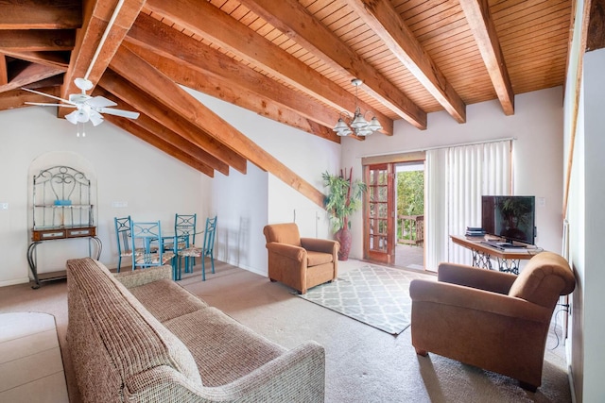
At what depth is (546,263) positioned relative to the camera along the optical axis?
71.8 inches

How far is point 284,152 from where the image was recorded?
16.1 ft

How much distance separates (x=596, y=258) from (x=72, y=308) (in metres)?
3.23

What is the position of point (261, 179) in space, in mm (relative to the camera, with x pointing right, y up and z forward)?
(-705, 373, 4730)

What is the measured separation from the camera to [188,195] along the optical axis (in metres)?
6.13

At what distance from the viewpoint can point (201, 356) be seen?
153 centimetres

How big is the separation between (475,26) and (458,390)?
2.65m

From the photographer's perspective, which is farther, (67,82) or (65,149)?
(65,149)

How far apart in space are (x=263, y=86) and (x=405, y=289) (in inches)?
135

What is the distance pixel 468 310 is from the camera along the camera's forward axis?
6.72ft

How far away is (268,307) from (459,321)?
6.82ft

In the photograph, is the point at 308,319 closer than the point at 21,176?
Yes

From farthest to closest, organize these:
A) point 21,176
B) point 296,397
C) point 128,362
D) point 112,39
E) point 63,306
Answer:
point 21,176, point 63,306, point 112,39, point 296,397, point 128,362

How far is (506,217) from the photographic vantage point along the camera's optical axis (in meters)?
3.12

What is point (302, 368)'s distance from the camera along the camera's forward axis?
1.29 metres

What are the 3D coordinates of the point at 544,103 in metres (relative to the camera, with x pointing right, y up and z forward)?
(3.24, 1.32, 3.70)

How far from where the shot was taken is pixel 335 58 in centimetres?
263

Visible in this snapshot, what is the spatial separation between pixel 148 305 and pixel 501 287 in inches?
117

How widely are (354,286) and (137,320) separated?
3339mm

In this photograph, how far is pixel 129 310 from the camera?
1.28m

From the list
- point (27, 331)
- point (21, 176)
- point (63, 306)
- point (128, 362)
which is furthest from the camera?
point (21, 176)

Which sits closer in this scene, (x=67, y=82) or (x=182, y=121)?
(x=67, y=82)

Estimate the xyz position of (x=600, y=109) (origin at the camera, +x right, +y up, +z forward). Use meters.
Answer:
(1.38, 0.43, 1.28)
